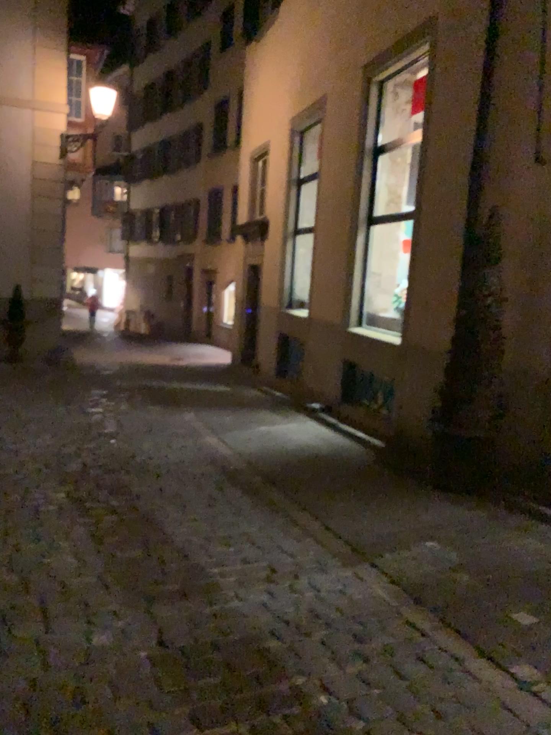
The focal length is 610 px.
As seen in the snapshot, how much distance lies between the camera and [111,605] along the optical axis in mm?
2709

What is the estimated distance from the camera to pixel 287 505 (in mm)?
4363

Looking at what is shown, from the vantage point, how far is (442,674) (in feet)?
7.94

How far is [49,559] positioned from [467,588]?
2134mm

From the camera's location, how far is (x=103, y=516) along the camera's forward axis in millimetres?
3768

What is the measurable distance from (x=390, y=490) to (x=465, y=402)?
2.94 ft

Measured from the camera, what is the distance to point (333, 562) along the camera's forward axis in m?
3.43

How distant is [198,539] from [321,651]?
1.26m

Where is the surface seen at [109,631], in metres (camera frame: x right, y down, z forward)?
(-0.67, 1.11, 2.50)

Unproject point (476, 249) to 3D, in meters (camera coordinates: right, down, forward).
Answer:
(1.54, -0.83, 4.68)

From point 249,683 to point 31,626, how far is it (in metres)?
0.93

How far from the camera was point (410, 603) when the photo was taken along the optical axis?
2992mm

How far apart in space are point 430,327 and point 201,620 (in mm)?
3140

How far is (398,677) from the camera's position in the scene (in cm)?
238

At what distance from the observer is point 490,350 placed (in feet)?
15.5

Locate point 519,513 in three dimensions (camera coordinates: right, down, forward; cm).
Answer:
(169, 106, 424)

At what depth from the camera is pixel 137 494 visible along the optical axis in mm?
4293
